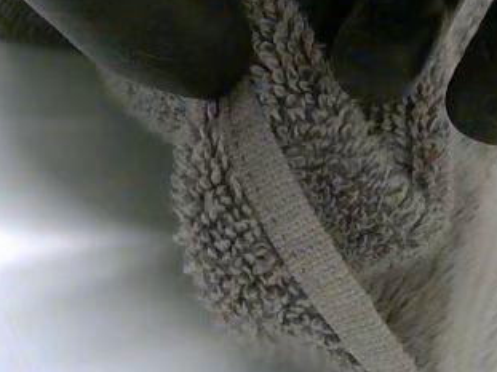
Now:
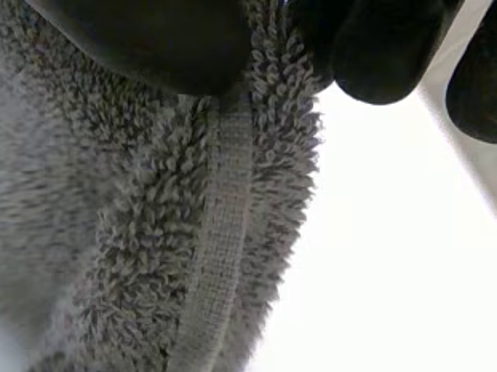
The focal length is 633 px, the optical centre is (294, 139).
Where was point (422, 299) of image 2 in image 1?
out of view
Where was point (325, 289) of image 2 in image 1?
out of view
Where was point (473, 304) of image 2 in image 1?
out of view
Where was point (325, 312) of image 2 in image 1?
out of view
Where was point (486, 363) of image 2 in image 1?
out of view
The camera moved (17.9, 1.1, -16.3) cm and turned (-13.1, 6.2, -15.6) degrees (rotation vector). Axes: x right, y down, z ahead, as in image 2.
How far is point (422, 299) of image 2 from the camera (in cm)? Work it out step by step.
Same point in image 1: out of view, so can't triangulate
Depth ≈ 55.0 cm
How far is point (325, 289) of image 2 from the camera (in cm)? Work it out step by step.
Same point in image 1: out of view, so can't triangulate
Depth ≈ 48.2 cm
